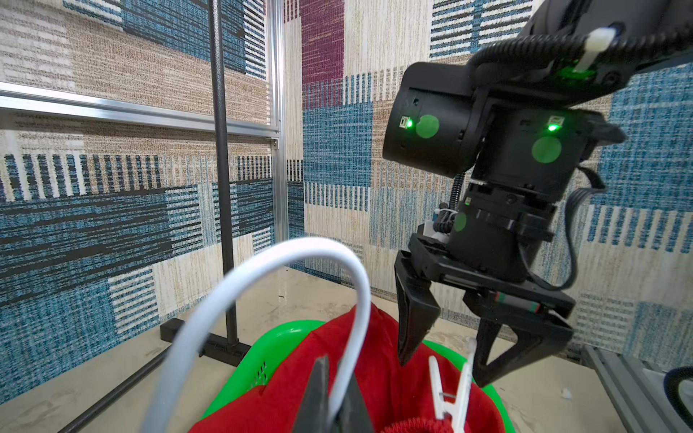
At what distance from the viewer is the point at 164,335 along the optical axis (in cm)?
41.5

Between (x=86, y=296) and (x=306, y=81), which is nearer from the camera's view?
(x=86, y=296)

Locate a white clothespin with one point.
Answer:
(463, 393)

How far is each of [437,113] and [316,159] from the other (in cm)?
54.0

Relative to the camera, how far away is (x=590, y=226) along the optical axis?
416 millimetres

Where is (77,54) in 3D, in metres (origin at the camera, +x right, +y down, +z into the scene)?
(-0.389, -0.221, 0.365)

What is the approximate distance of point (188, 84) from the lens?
0.510m

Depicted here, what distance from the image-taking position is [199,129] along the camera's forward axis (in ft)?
1.763

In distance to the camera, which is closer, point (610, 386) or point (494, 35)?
point (610, 386)

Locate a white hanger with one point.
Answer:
(262, 269)

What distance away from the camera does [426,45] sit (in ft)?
1.618

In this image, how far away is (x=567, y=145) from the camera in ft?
0.469

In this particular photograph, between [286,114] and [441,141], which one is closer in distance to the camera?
[441,141]

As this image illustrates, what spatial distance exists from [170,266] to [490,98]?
2.037ft

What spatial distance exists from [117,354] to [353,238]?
50.0cm

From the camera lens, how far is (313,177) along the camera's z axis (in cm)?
70.3

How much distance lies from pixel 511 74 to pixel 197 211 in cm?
60.8

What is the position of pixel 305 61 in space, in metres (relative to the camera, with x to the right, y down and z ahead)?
(-0.079, -0.377, 0.656)

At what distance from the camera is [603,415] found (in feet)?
1.042
